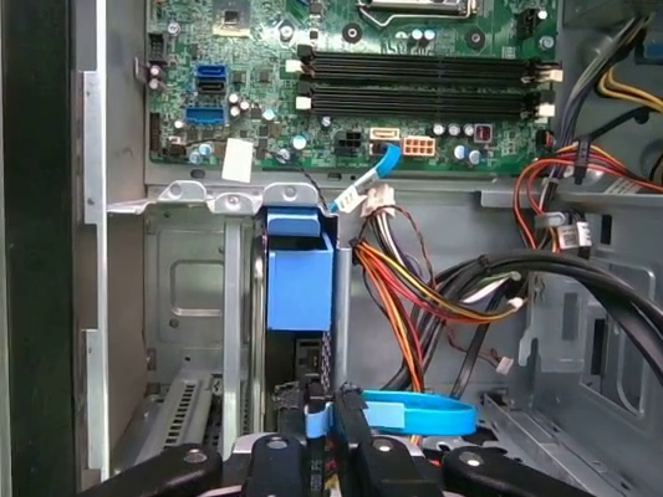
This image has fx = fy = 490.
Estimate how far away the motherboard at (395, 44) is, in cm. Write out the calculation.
Physical span: about 24.5 cm
Edges: (147, 40), (554, 47)
Apparent span = sqrt((554 - 147)^2 + (47 - 40)^2) = 407 px
Depth = focal length * physical span / apparent span = 490 * 24.5 / 407 = 29.5 cm
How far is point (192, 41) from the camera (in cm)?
29.0
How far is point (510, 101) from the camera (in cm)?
29.5
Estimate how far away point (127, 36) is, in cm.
25.7
